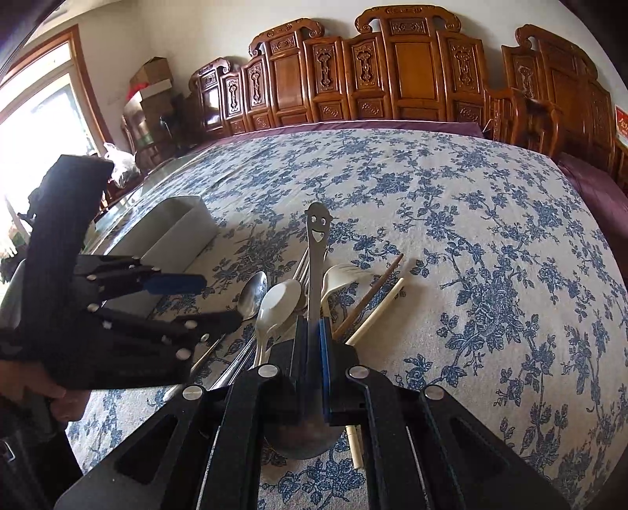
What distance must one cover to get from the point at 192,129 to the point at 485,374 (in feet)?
7.315

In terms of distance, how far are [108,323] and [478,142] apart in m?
0.615

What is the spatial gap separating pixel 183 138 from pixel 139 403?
6.655 feet

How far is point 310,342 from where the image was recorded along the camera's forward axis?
109 mm

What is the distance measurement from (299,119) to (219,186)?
101.9 cm

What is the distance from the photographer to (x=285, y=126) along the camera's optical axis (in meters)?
1.213

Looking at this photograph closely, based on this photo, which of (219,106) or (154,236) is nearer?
(154,236)

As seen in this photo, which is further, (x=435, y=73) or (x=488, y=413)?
(x=435, y=73)

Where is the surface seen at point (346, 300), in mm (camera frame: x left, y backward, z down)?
(-27, -190, 28)

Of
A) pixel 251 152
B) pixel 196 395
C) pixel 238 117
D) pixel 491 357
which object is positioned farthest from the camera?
pixel 238 117

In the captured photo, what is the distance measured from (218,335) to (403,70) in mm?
1245

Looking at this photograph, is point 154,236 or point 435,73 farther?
point 435,73

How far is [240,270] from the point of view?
0.799 ft

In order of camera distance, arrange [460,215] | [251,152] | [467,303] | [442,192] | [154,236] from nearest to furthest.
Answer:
[467,303], [460,215], [442,192], [154,236], [251,152]

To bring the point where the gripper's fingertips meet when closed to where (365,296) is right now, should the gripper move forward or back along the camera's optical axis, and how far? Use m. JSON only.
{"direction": "forward", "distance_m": 0.053}

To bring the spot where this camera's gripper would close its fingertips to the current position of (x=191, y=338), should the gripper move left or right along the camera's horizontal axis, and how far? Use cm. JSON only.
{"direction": "left", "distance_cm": 7.0}

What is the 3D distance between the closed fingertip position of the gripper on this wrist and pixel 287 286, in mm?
63

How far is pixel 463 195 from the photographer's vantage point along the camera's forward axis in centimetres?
25.5

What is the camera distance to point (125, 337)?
0.291ft

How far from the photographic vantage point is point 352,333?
168 mm

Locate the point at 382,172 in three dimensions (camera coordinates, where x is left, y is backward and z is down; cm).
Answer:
(-10.3, -33.0, -13.6)

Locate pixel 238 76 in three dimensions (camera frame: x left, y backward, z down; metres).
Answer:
(0.494, -1.191, -1.254)

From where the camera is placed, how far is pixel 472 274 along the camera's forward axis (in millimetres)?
176

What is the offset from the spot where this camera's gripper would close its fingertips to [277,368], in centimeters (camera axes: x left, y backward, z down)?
(1.3, 5.0, 0.0)

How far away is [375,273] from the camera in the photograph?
0.664ft

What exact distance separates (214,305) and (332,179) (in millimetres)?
243

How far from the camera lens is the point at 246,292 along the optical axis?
21.5cm
